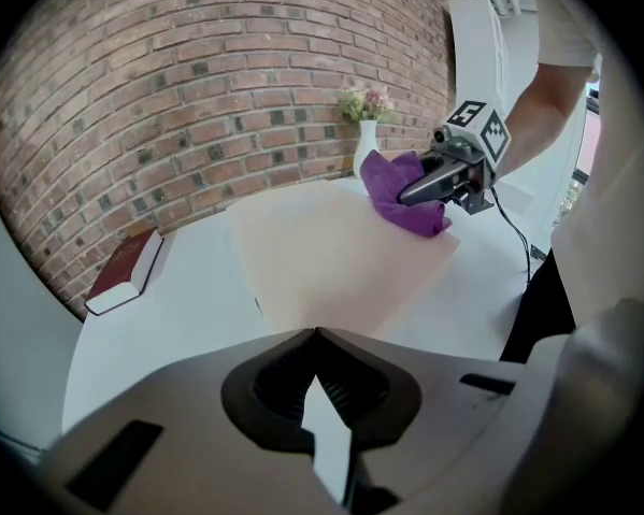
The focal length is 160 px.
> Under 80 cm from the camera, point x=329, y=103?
Yep
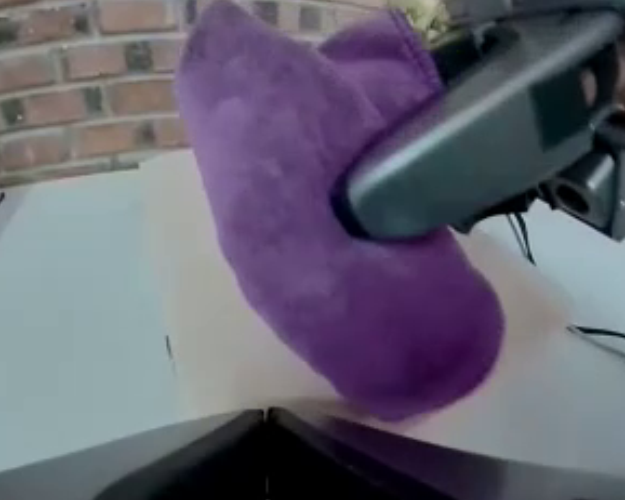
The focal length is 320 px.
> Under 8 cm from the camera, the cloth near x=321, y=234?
Nope
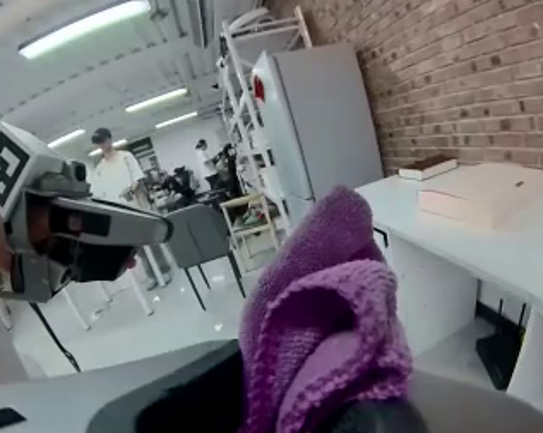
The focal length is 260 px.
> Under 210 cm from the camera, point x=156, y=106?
Nope
